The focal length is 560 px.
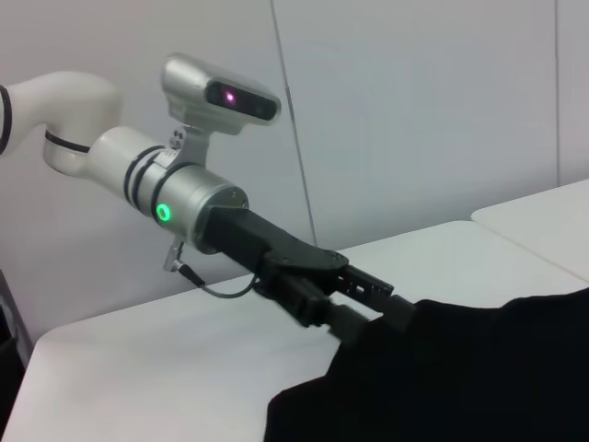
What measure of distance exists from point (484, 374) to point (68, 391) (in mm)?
403

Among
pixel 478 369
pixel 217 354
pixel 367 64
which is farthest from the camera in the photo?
pixel 367 64

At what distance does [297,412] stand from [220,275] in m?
0.365

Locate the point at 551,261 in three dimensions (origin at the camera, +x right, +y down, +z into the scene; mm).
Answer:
(287, 45, 643)

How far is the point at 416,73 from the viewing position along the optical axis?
2.539 feet

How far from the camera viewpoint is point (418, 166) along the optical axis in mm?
827

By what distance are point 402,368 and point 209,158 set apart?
0.405 meters

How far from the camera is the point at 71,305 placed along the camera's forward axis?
77.4 cm

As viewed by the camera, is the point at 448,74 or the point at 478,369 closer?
the point at 478,369

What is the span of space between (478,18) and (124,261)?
0.584m

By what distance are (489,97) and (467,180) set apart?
0.125m

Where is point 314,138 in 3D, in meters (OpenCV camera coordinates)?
(0.020, -0.118, 0.782)

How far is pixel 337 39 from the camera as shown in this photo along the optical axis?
29.00 inches

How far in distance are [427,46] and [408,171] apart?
17.7cm

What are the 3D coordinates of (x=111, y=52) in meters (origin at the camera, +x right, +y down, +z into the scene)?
(-0.228, -0.206, 0.682)

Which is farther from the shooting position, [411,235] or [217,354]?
[411,235]

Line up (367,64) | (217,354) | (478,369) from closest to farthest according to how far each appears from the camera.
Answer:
1. (478,369)
2. (217,354)
3. (367,64)

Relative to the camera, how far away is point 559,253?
656 mm

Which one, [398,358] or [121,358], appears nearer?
[398,358]

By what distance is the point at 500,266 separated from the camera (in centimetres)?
65.3

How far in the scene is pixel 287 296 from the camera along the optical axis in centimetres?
41.6

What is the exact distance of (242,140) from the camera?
2.502 ft

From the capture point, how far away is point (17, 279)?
745mm
